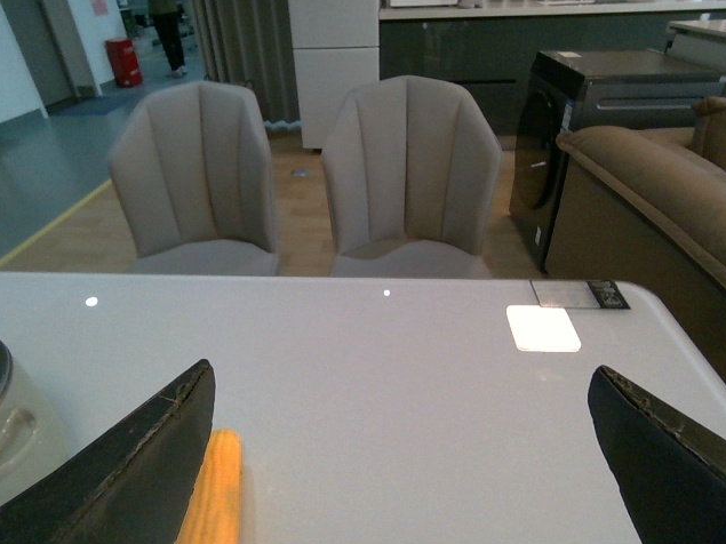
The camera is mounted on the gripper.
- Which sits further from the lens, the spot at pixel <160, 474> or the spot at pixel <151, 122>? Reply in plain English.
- Between the spot at pixel <151, 122> and the spot at pixel <160, 474>, the greater distance from the camera belongs to the spot at pixel <151, 122>.
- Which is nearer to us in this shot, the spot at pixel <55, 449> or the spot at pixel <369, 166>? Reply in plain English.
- For the spot at pixel <55, 449> versus the spot at pixel <369, 166>, closer to the camera is the spot at pixel <55, 449>.
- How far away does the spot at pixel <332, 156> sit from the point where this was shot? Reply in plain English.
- The distance from the camera to the spot at pixel <332, 156> is 1121 millimetres.
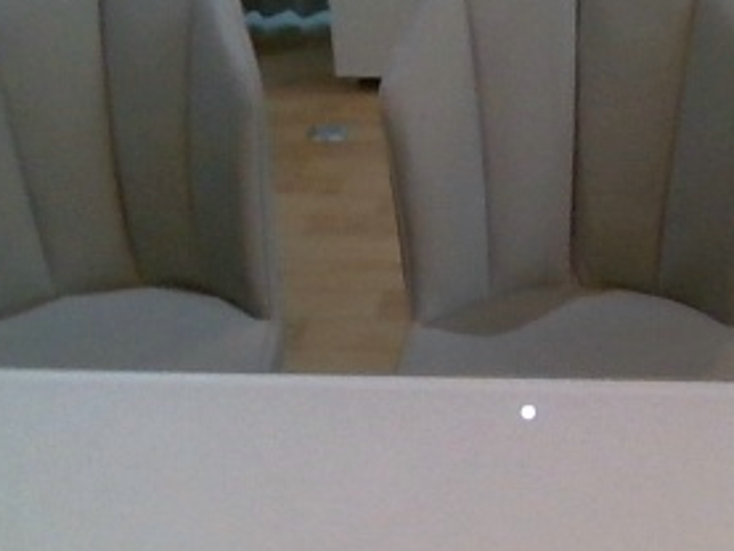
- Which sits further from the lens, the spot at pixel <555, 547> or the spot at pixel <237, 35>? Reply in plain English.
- Between the spot at pixel <237, 35> and the spot at pixel <555, 547>, the greater distance from the camera belongs to the spot at pixel <237, 35>.
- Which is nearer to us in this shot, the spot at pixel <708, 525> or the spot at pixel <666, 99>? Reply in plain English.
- For the spot at pixel <708, 525> versus the spot at pixel <666, 99>, closer to the camera is the spot at pixel <708, 525>.
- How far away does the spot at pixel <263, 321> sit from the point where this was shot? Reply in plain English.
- The distance from the camera to the spot at pixel <263, 321> is 1295 millimetres.
